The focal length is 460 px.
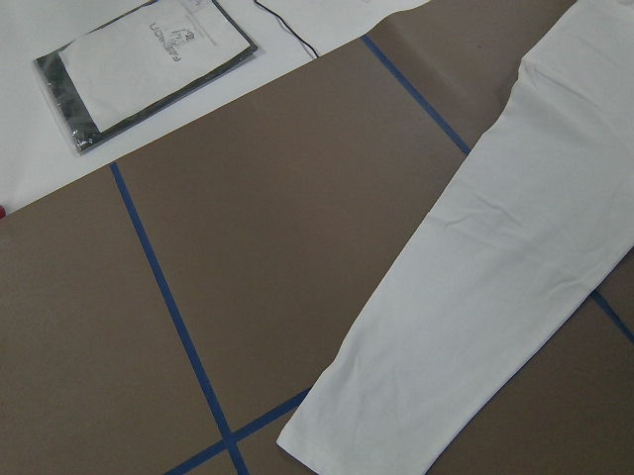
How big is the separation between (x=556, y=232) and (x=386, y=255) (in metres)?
0.19

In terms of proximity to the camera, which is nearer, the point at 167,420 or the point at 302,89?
the point at 167,420

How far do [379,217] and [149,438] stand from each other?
13.63 inches

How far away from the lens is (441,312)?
0.49m

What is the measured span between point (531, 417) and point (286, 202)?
35.0cm

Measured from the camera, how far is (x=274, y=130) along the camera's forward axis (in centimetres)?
61.9

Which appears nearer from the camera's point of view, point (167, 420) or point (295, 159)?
point (167, 420)

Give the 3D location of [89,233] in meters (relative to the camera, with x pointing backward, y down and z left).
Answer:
(-0.584, -0.009, 0.289)

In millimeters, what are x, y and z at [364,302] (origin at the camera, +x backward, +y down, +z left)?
(-506, 68, -51)

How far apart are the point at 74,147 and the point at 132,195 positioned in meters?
0.27

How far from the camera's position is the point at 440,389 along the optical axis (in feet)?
1.51

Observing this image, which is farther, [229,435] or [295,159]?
[295,159]

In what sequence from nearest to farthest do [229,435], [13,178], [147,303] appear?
[229,435], [147,303], [13,178]

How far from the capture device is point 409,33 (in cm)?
66.5

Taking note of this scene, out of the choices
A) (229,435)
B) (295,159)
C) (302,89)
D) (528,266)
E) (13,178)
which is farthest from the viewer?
(13,178)

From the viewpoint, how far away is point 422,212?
21.38 inches

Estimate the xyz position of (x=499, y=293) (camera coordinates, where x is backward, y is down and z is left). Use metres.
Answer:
(-0.493, 0.057, -0.195)

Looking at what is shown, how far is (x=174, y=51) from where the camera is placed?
852mm

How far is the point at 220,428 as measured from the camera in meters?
0.47

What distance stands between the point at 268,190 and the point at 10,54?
703 mm

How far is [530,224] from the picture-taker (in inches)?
20.52

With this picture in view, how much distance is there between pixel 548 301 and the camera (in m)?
0.48

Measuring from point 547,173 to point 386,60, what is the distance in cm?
26.7
